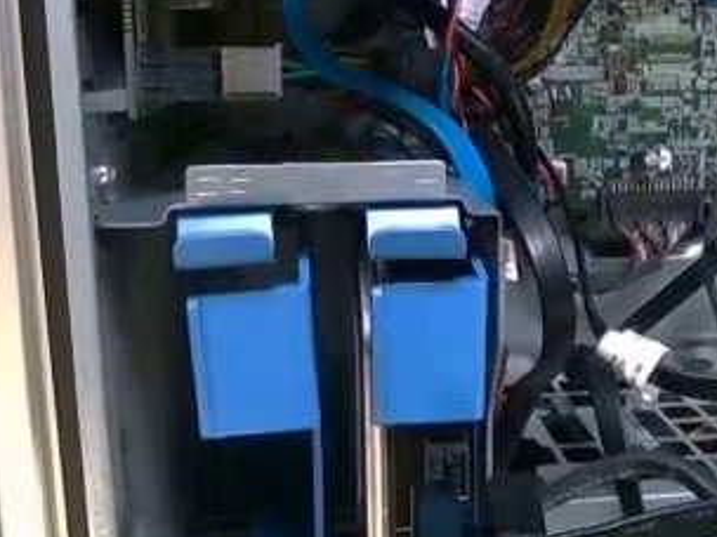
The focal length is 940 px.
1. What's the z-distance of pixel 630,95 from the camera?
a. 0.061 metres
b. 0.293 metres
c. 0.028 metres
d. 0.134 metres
b. 0.293 metres
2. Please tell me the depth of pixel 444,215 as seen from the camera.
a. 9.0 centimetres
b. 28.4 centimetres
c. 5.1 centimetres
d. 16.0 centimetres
d. 16.0 centimetres
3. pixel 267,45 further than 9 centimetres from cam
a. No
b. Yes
b. Yes
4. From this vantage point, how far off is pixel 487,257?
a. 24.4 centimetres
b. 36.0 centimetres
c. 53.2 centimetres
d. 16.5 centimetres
d. 16.5 centimetres
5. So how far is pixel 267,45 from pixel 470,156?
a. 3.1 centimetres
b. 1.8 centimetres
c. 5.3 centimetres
c. 5.3 centimetres
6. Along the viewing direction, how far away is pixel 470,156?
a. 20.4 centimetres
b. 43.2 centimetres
a. 20.4 centimetres
